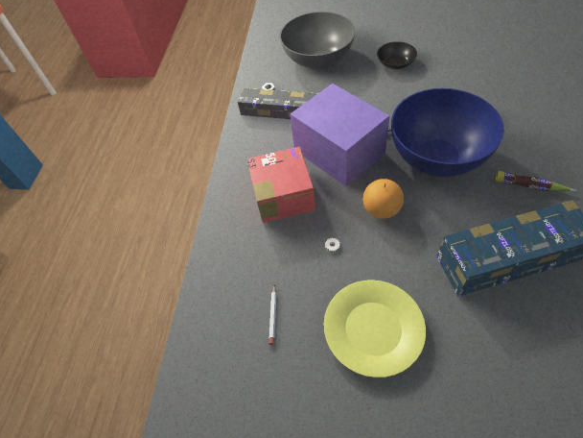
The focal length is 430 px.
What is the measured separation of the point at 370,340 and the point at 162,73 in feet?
6.554

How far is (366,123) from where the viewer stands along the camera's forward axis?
75.7 centimetres

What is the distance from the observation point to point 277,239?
75.3 cm

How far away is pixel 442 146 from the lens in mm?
833

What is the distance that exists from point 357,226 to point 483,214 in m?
0.218

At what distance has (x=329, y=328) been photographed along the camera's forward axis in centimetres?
63.9

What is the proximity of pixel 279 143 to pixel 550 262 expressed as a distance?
52.7cm

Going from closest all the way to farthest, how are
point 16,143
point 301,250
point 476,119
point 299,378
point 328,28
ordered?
point 299,378
point 301,250
point 476,119
point 328,28
point 16,143

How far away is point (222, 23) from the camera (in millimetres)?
2428

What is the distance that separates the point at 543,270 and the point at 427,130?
33.6 centimetres

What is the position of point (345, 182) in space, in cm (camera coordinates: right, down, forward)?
(10.0, -6.8, 79.3)

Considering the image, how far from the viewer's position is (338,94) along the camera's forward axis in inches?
31.77

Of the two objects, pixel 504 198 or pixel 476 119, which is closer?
pixel 504 198

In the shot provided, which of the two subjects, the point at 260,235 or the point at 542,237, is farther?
the point at 260,235

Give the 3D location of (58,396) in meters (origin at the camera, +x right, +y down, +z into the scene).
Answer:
(-0.721, 0.548, 1.326)

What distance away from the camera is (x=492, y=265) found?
61.6cm

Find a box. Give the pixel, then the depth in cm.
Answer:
(282, 184), 73.7 cm

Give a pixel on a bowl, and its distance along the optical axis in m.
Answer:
[396,55], 1.005 m

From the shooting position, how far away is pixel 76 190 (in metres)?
1.808
